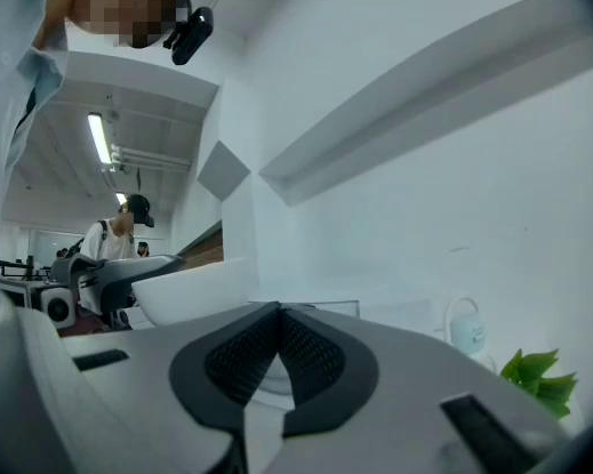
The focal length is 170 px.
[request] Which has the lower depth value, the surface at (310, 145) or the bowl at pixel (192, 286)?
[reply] That would be the bowl at pixel (192, 286).
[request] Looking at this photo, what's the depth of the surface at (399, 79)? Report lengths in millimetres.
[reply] The camera is 308 millimetres from the surface at (399, 79).
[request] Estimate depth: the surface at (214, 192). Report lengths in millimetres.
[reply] Its depth is about 918 millimetres.
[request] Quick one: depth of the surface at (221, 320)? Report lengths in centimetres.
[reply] Estimated at 8.0 centimetres.
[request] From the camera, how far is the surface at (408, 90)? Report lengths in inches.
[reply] Roughly 13.6 inches from the viewpoint.
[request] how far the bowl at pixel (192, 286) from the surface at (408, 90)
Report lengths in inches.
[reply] Somewhere around 25.0 inches.
